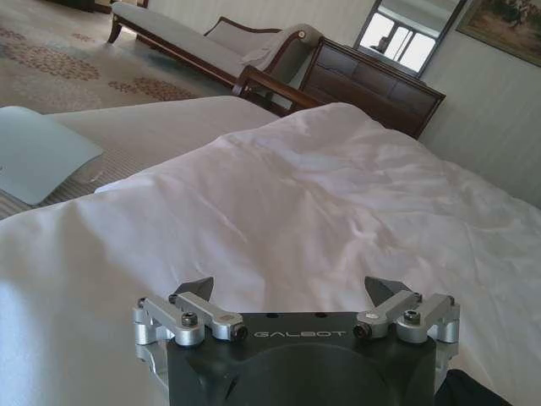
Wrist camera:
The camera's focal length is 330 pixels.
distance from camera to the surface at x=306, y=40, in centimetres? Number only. 261.9
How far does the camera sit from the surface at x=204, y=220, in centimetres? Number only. 30.5
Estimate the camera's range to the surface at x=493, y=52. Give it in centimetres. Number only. 280.3
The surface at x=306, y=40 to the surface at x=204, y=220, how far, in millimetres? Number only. 2690
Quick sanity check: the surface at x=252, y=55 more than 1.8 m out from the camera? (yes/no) yes
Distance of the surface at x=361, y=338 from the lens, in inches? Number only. 4.9
